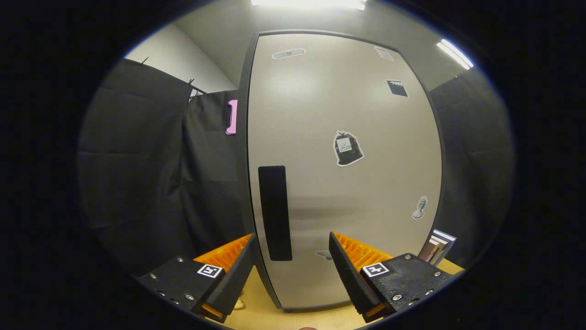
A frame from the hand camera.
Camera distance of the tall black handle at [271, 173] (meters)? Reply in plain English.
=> The camera sees the tall black handle at [271, 173] at a depth of 0.175 m.
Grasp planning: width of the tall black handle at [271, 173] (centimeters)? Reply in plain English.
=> The real-world width of the tall black handle at [271, 173] is close to 3.2 cm.
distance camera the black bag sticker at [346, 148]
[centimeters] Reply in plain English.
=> The camera is separated from the black bag sticker at [346, 148] by 18.7 cm.
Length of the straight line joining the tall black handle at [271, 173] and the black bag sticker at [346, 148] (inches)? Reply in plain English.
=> Going straight from the tall black handle at [271, 173] to the black bag sticker at [346, 148] covers 4.0 in.
